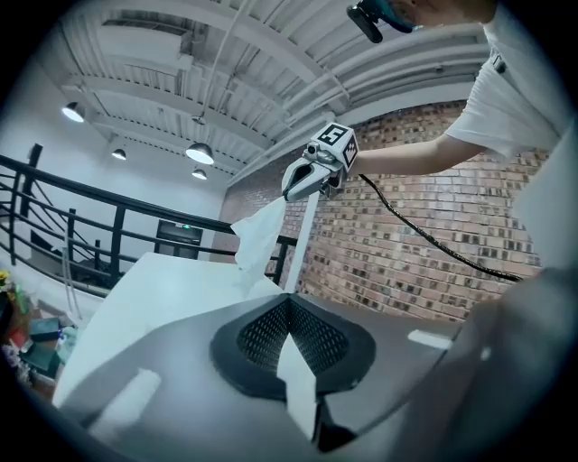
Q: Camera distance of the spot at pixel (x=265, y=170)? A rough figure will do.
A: 280 cm
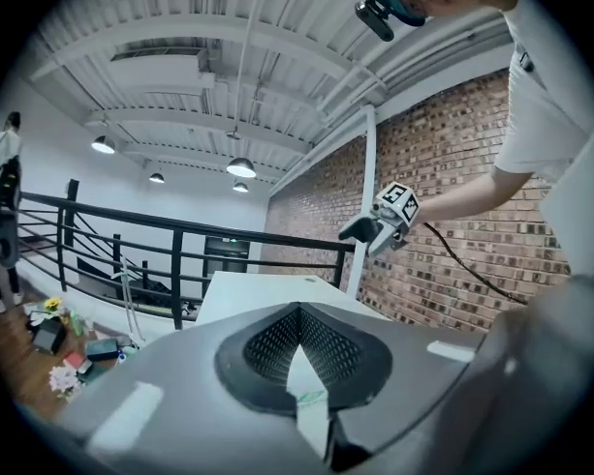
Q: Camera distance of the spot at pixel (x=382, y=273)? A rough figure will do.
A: 116 cm
